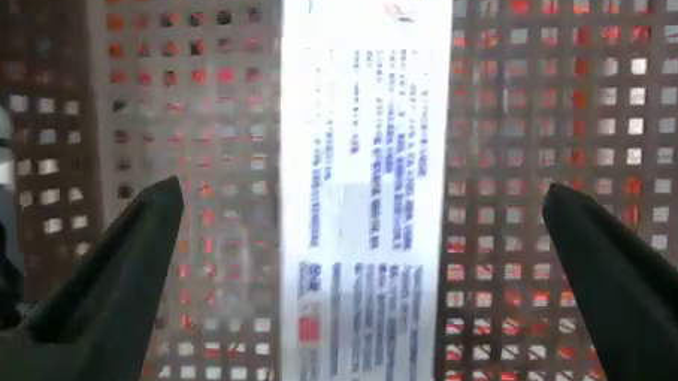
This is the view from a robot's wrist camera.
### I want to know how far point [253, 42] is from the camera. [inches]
I'd say 7.5 inches.

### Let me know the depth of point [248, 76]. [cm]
Roughly 19.2 centimeters from the viewpoint.

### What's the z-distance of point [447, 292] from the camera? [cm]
Roughly 19.3 centimeters.

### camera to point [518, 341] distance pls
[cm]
Depth: 19.5 centimeters.

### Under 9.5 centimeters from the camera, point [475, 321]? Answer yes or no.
no

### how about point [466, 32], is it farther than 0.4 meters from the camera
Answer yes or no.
no

